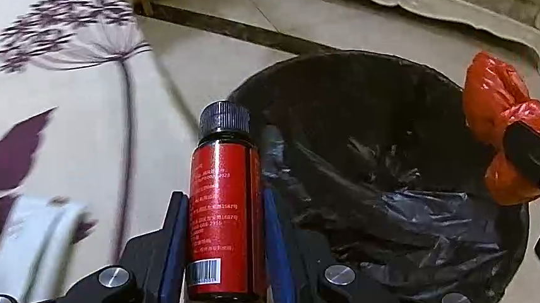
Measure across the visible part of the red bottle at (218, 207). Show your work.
True span ≈ 2.2 cm
Endpoints: (188, 207), (263, 209)
Span in pixels = √((263 − 188)² + (209 − 207)²) = 75 px
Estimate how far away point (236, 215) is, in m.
0.105
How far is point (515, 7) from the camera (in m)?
1.126
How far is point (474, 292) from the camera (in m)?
0.197
